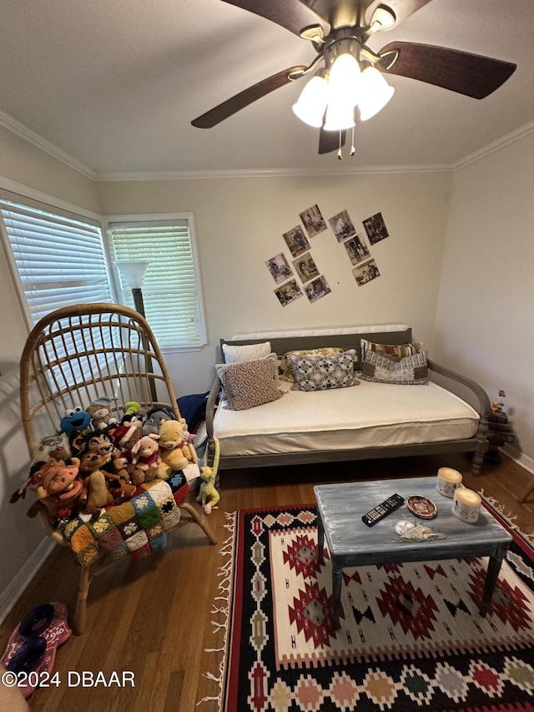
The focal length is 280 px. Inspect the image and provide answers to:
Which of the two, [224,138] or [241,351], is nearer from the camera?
[224,138]

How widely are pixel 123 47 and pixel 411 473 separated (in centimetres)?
289

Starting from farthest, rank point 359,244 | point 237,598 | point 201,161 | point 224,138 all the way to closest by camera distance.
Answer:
point 359,244 → point 201,161 → point 224,138 → point 237,598

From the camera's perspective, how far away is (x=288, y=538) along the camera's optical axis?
1.63 m

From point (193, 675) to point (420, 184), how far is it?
3699mm

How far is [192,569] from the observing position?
58.8 inches

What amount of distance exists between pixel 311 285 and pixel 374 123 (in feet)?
4.25

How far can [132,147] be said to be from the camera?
198cm

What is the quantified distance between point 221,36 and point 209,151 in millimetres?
1052

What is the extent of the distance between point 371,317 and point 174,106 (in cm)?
235

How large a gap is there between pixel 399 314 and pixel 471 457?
1467 millimetres

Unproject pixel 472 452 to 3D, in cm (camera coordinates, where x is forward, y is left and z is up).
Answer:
(227, -167, -79)

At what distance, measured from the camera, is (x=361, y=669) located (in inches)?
43.2

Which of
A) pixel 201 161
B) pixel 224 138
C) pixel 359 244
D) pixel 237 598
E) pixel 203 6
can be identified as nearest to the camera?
pixel 203 6

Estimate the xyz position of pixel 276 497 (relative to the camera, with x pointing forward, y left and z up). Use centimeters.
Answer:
(195, -7, -99)

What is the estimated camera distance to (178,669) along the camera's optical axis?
111cm

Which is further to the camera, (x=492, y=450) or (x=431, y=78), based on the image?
(x=492, y=450)

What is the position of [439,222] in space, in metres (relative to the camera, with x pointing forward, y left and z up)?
(2.74, -1.69, 1.31)

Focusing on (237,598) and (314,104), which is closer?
(314,104)

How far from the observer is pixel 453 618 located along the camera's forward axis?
4.08 ft

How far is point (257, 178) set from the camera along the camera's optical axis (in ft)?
8.30

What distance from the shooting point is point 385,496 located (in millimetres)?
1337

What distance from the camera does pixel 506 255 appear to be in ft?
7.13
